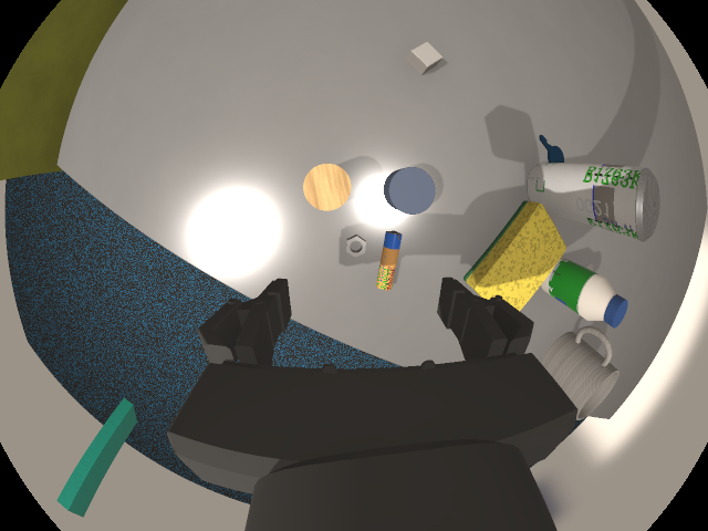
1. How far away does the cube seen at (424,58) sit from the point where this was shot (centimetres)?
Approximately 14.4 centimetres.
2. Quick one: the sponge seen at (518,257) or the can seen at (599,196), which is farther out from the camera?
I'd go with the sponge.
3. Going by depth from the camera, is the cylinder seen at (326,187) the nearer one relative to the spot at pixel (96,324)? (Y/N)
Y.
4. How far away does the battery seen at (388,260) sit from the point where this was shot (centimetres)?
Roughly 20.4 centimetres.
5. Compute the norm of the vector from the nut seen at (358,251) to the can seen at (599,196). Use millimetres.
Just about 203 millimetres.
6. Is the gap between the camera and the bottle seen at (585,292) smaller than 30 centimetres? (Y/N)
Y.
